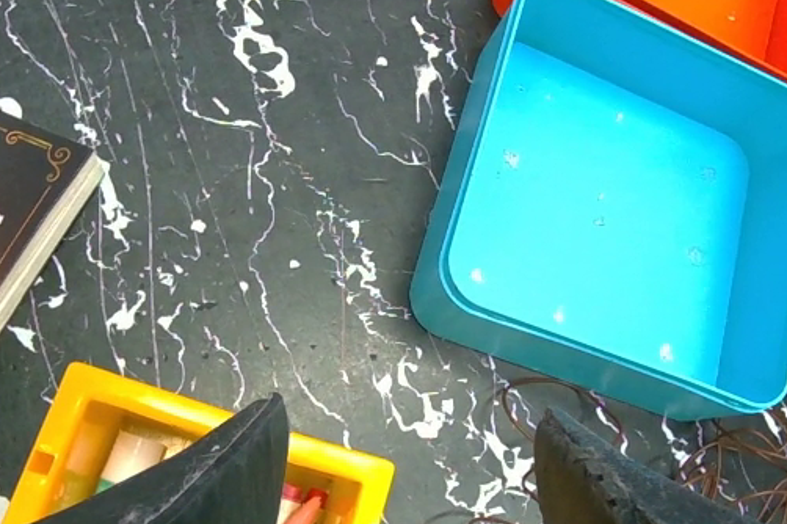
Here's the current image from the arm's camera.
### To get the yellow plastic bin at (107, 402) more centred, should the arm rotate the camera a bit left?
Yes.

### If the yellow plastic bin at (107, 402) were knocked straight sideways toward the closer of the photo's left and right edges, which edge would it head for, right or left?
Left.

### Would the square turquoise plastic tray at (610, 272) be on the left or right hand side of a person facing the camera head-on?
Left.

